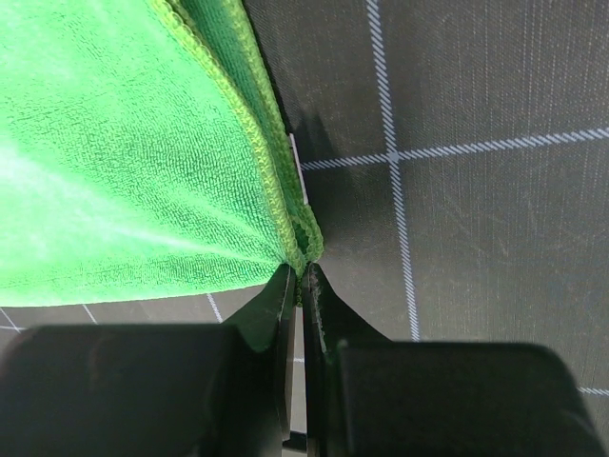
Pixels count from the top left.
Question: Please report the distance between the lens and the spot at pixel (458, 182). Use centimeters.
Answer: About 12.4 cm from the camera.

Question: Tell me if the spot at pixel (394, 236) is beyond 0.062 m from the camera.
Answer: Yes.

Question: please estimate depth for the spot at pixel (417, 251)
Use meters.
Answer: That's 0.143 m.

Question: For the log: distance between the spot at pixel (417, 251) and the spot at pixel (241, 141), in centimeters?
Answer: That's roughly 7.8 cm.

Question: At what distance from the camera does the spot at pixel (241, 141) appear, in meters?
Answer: Around 0.133 m.

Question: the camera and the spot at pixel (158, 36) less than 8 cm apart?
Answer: No.

